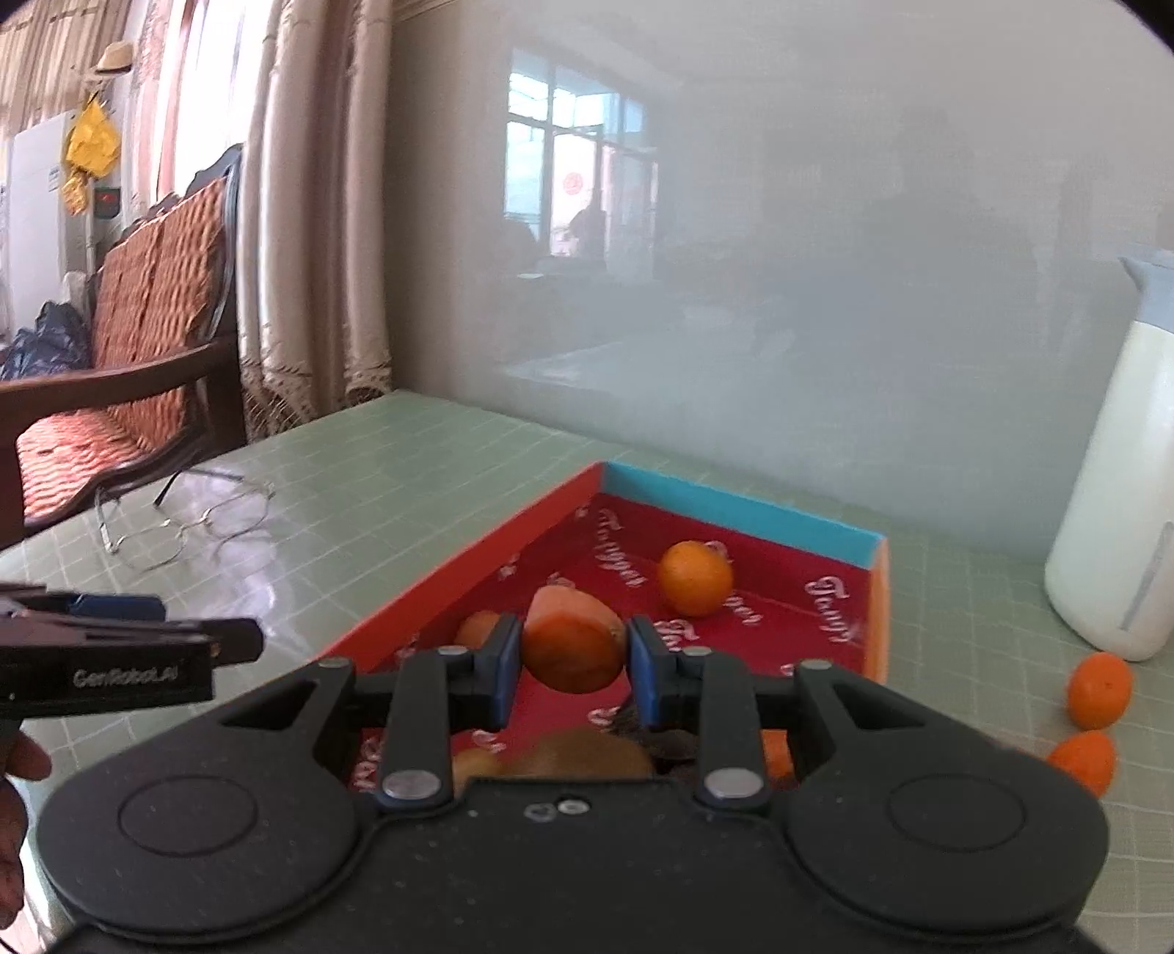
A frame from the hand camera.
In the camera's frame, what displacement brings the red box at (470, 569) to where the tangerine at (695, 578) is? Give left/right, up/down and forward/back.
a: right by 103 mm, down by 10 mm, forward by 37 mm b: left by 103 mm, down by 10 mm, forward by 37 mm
a
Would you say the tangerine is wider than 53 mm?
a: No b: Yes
a
